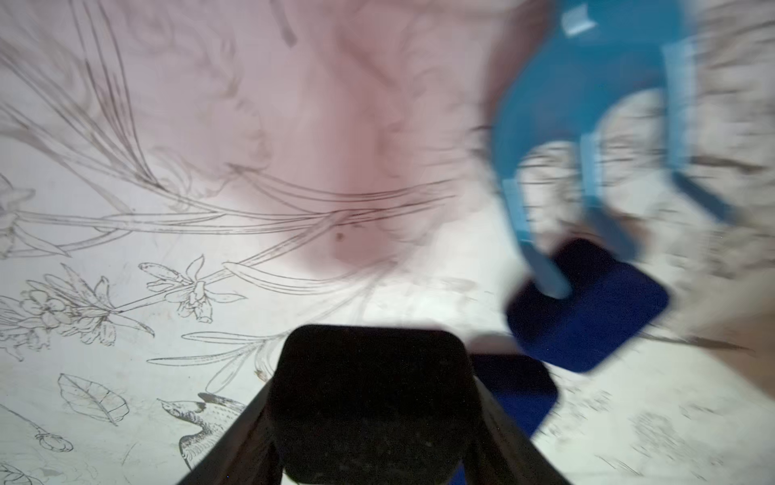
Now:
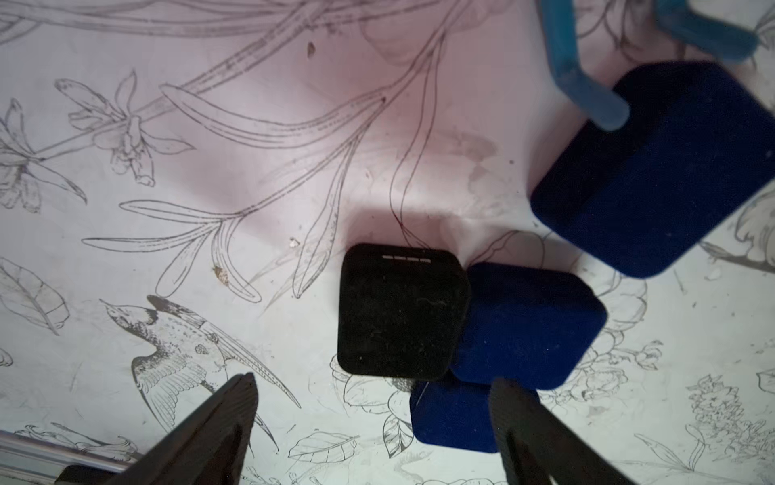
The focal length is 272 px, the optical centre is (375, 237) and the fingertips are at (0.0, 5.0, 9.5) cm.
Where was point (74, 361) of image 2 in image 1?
[129, 443]
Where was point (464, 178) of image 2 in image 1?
[453, 304]
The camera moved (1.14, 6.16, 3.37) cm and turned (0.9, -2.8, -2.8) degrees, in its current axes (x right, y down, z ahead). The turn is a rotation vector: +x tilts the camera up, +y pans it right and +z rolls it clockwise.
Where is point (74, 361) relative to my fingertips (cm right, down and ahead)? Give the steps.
Match in image 1: (129, 443)
Lens distortion: small, but non-square pixels can throw off triangulation
Depth by eye ~ 16.9 cm
Right of the camera ~ -18.7 cm
Down from the camera ~ 7.3 cm
From the fingertips = (right, down, depth) - fingertips = (-18.7, 7.3, 16.9) - (0.0, 5.0, 9.5) = (-18.7, 2.3, 7.4) cm
If I closed now, would that point be between the fingertips? no
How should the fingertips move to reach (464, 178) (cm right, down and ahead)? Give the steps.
Match in image 1: (453, 304)
Lens distortion: small
With the camera's turn undone = (453, 304) rotated by (-0.9, 2.8, 2.8) degrees = (464, 314)
Disparity in y = 314 - 178 = 136 px
Pixels from centre = 314 - 237 = 77 px
Depth = (focal length * move down - pixels from centre * move ahead) / disparity = (272 * 6.16 - 77 * 3.37) / 136 = (1675.52 - 259.49) / 136 = 1416.03 / 136 = 10.4 cm
Right of the camera ~ 3.4 cm
Down from the camera ~ -2.1 cm
From the fingertips = (right, down, depth) - fingertips = (3.4, -2.1, 10.4) - (0.0, 5.0, 9.5) = (3.4, -7.1, 0.9) cm
If I closed now, would that point be between the fingertips? no
